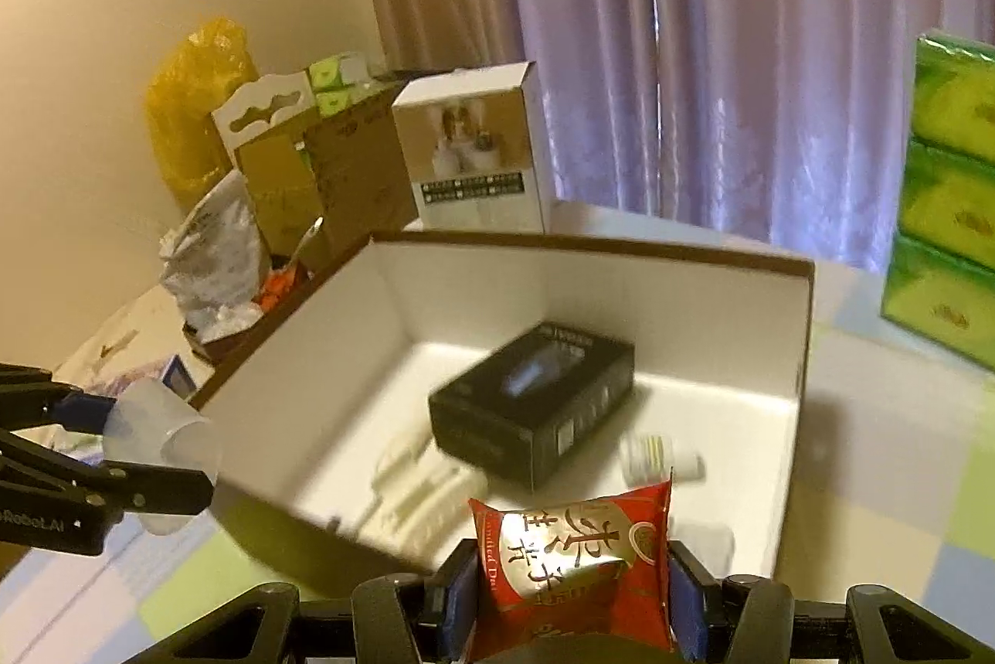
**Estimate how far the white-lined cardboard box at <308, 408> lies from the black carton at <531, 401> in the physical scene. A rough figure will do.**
about 19 cm

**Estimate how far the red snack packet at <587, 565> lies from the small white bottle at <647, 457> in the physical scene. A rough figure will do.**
about 23 cm

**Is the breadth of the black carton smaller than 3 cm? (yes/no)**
no

